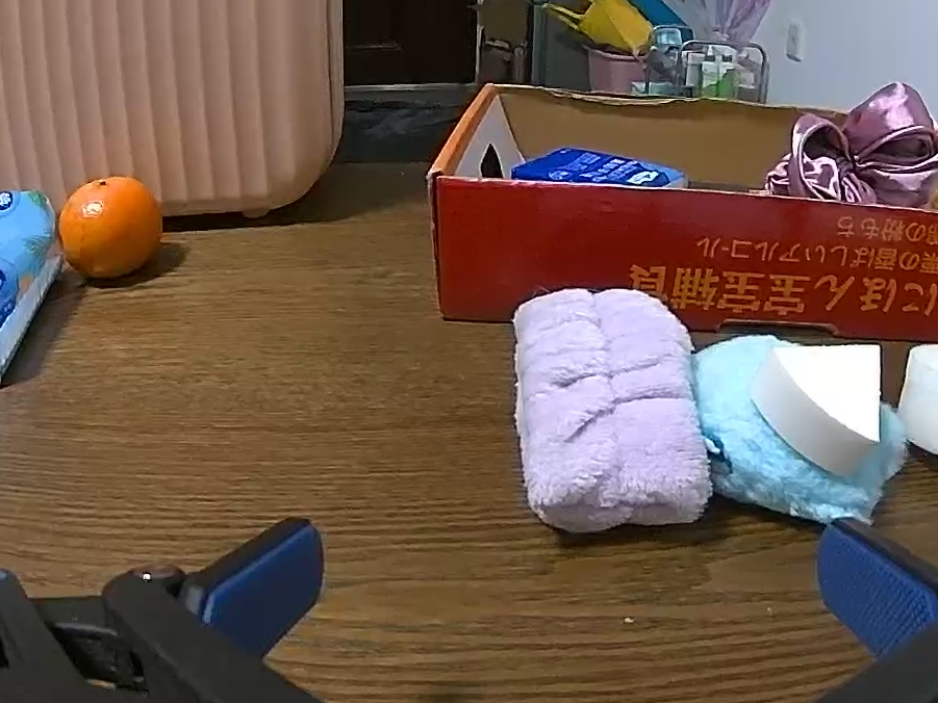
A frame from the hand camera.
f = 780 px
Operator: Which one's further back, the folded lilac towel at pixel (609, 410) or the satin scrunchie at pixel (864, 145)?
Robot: The satin scrunchie.
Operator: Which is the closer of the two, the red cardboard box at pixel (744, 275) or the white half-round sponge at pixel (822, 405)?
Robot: The white half-round sponge.
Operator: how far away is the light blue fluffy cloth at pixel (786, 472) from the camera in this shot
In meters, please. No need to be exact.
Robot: 0.23 m.
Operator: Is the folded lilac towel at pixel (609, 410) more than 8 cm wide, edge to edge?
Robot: No.
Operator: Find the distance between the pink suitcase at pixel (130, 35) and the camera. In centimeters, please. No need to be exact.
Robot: 38 cm.
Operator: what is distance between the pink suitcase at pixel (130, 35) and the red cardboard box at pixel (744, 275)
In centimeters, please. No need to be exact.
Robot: 37 cm.
